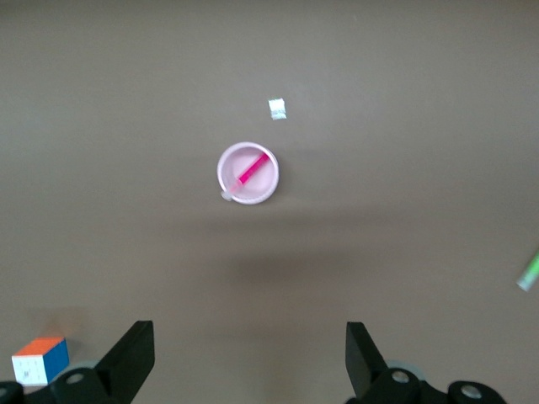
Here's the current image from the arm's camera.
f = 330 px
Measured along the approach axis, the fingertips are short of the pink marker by 36 centimetres.
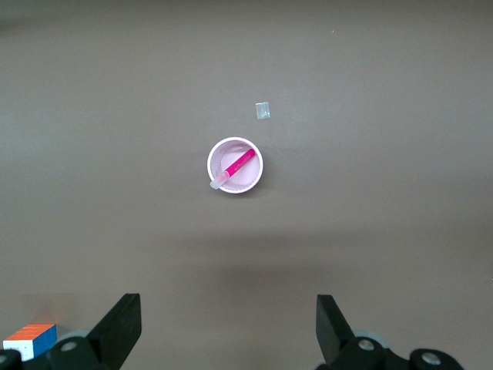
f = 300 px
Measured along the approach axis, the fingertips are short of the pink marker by 33 centimetres.
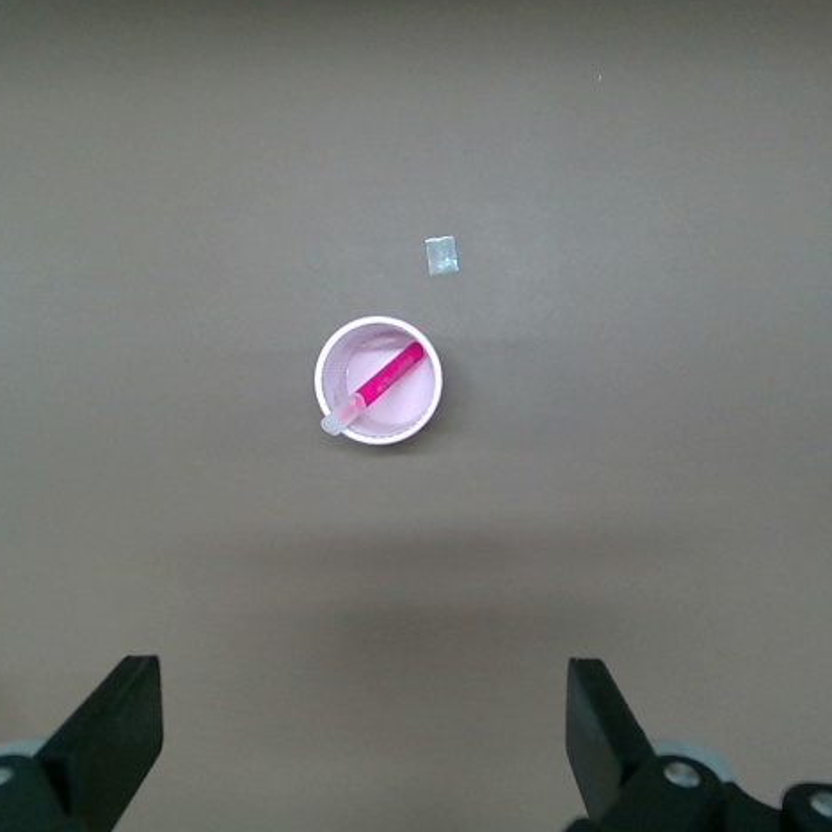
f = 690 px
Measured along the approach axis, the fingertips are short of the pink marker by 37 centimetres.
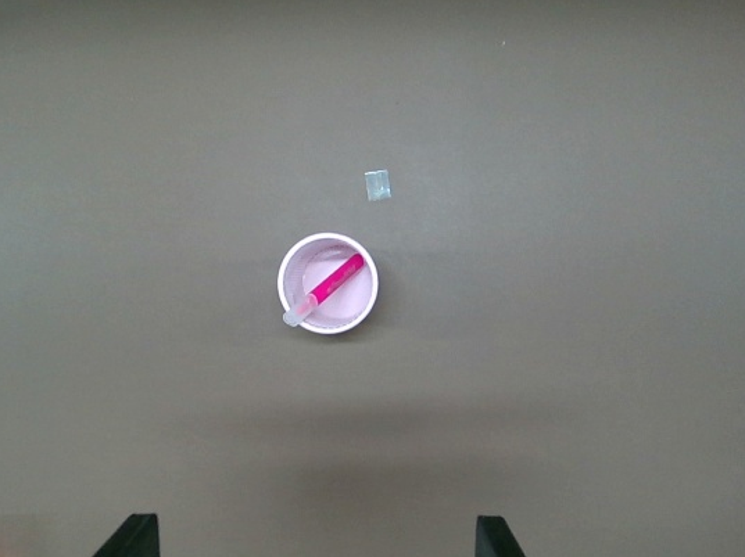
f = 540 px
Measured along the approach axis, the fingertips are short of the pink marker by 36 centimetres.
